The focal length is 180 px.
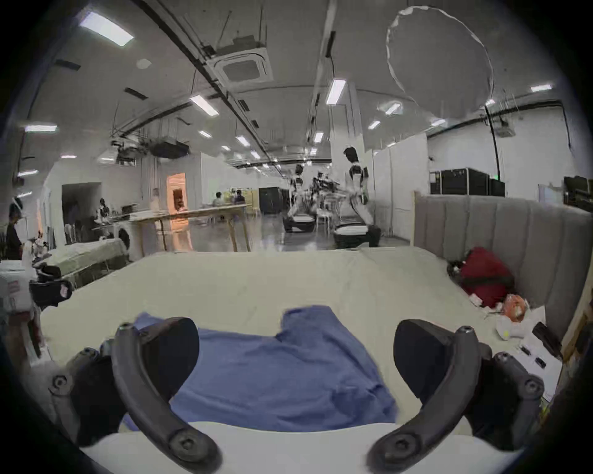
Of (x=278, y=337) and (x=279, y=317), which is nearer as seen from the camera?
(x=278, y=337)

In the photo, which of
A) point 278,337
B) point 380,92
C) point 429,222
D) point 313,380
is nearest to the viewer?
point 313,380

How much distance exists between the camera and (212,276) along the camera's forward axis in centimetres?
75.3

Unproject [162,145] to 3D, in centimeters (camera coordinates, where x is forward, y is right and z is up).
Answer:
(459.3, -488.3, 335.6)

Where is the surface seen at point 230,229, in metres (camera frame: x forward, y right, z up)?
(1.927, -0.764, 0.094)

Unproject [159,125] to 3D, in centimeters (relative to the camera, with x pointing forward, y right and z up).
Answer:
(505.9, -599.3, 490.7)

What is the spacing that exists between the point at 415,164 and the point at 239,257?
279.2 centimetres

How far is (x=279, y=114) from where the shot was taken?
22.020ft

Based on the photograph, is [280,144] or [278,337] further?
[280,144]

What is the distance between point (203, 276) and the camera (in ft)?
2.464

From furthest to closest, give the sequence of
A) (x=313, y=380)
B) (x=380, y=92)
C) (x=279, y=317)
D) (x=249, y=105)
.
(x=249, y=105)
(x=380, y=92)
(x=279, y=317)
(x=313, y=380)

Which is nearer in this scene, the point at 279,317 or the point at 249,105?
the point at 279,317

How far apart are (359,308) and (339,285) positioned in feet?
0.536

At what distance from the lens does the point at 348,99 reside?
4.796 metres

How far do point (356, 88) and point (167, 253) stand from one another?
734.2cm

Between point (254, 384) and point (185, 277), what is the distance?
0.682 metres

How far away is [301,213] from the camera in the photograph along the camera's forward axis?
13.555 feet

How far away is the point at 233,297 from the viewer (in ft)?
1.897

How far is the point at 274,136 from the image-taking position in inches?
304.48

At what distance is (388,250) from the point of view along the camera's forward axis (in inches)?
39.29

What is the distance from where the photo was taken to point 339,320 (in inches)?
17.21

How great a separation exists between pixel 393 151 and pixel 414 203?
2.405m

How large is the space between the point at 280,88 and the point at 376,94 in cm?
367.4
